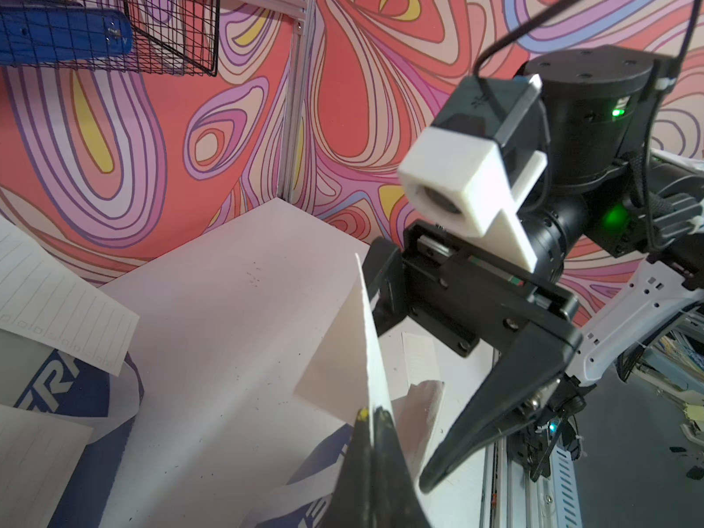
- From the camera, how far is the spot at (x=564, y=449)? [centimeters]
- Approx. 51.3 cm
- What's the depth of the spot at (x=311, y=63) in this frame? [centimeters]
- Approx. 74.3 cm
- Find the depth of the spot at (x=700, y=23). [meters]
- Approx. 0.432 m
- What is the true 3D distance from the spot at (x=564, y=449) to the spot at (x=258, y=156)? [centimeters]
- Approx. 90.0 cm
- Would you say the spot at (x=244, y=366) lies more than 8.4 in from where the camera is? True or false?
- True
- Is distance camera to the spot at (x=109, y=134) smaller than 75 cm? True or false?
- True
